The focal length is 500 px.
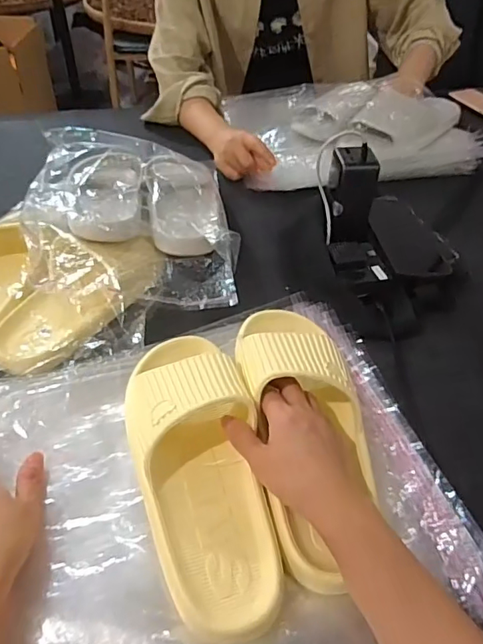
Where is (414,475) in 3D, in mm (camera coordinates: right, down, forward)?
(147, 129, 432)

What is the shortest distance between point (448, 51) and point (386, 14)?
0.622ft

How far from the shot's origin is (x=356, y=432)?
0.45 m

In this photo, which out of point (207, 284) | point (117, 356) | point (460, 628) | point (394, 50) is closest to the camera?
point (460, 628)

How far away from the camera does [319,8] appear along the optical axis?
3.519 feet

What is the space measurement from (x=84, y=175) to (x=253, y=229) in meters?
0.24

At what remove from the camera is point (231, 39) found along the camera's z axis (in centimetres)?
108.1

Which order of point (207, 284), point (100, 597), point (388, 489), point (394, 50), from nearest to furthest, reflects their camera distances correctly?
point (100, 597) < point (388, 489) < point (207, 284) < point (394, 50)

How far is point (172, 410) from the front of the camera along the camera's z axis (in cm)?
41.5

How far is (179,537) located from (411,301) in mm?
368

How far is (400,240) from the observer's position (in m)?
0.66

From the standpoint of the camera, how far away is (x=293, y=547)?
1.290ft

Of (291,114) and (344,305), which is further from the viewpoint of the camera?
(291,114)

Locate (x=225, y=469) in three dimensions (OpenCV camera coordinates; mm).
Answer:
(-14, 125, 434)

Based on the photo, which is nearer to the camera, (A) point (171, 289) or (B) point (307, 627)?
(B) point (307, 627)

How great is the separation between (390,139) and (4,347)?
66.6 centimetres

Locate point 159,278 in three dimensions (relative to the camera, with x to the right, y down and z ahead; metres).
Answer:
(-0.095, -0.051, 0.582)

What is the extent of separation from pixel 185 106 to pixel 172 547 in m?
0.77

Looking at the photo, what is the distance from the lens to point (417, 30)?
0.98 m

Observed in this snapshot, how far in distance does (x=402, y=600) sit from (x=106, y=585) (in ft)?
0.70

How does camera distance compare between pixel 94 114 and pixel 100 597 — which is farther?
pixel 94 114

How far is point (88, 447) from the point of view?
0.47 m

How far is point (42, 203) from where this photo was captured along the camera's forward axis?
0.57m
